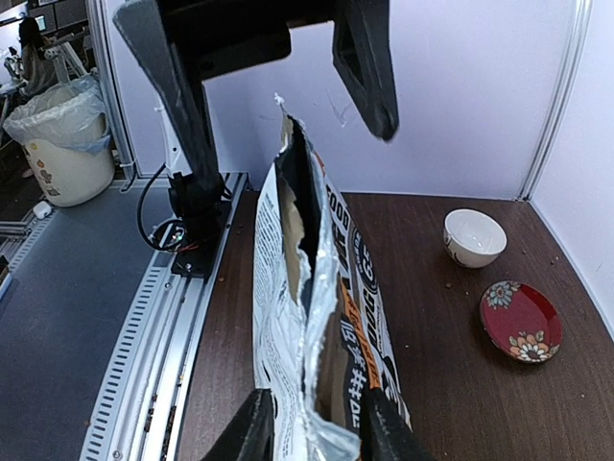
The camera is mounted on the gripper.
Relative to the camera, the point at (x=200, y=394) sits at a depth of 36 centimeters.
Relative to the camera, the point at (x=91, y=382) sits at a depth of 35 centimeters.
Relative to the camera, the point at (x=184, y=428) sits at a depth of 32 centimeters.
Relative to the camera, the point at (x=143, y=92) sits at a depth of 60 centimeters.
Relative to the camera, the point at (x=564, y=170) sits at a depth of 59 centimeters.
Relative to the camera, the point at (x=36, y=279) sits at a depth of 47 centimeters.
